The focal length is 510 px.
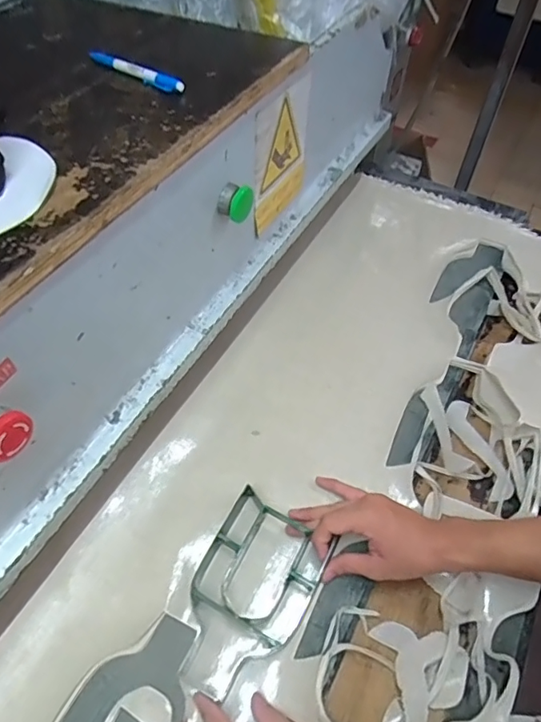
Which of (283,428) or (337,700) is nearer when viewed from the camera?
(337,700)

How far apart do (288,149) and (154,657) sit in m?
0.582

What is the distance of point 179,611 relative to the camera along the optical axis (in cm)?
50.7

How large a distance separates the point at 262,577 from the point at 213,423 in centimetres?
18.9

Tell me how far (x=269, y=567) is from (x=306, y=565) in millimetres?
39

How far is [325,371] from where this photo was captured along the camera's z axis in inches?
26.68

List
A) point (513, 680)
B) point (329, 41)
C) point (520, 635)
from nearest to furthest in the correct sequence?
point (513, 680) → point (520, 635) → point (329, 41)

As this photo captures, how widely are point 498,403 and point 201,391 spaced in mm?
371

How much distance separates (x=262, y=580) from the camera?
1.729 ft

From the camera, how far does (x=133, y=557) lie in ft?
1.751

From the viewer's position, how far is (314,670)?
0.468m

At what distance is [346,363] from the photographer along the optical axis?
27.10 inches

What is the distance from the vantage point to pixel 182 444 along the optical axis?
616 millimetres

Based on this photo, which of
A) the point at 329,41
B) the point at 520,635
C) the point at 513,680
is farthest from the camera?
the point at 329,41

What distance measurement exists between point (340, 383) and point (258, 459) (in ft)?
0.489

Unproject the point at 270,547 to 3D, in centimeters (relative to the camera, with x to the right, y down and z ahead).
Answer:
(0.0, 19.9, 54.6)

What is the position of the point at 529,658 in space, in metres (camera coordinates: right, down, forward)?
(0.237, 0.272, 0.469)

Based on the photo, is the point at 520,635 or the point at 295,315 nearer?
the point at 520,635

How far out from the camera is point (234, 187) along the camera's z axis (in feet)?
1.793

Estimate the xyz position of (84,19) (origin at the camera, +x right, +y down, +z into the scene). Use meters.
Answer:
(-0.230, -0.422, 0.635)

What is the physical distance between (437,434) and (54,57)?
0.615 metres

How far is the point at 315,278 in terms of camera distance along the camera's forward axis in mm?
764
